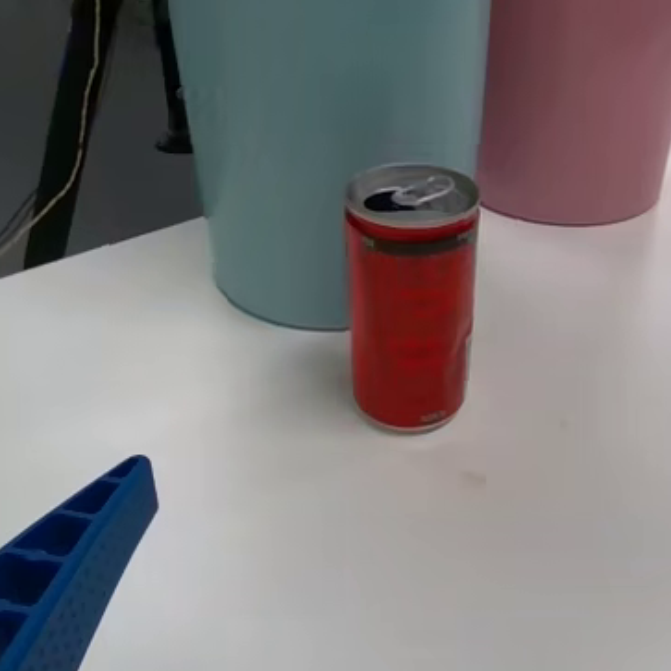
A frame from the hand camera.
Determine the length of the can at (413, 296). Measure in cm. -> 11.2 cm.
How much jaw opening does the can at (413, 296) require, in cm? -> 4.9 cm.
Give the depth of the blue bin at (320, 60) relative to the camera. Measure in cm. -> 29.5 cm.
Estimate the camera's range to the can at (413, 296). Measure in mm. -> 273 mm.
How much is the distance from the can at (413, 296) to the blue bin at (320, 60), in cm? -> 10.5 cm.
